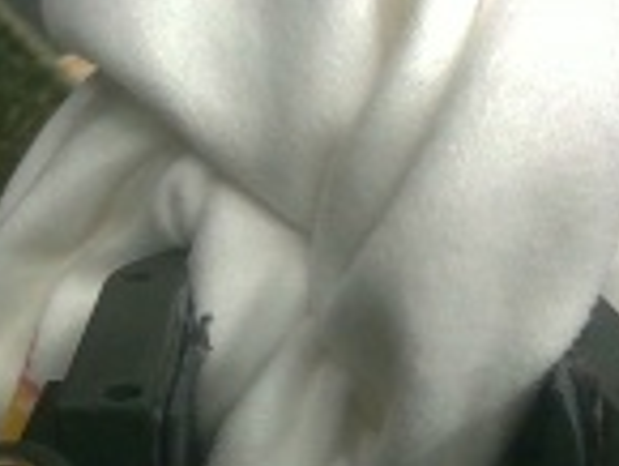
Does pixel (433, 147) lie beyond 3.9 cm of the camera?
Yes
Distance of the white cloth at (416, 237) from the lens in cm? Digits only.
8.4
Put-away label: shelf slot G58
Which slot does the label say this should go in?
Slot G58.
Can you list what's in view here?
There is a folded white cloth, dark gripper parts at the lower left and right, and a patch of green in the top left corner.
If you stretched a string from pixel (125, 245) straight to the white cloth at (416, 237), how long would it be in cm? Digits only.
3.8
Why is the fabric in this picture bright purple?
It isn't purple; it's white.
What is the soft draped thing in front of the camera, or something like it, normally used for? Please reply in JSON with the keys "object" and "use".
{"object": "cloth", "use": "wiping, drying or covering things"}
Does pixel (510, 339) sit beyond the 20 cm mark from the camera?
No
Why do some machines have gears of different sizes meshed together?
Gears of different sizes let a machine trade speed for turning force, or the other way round.
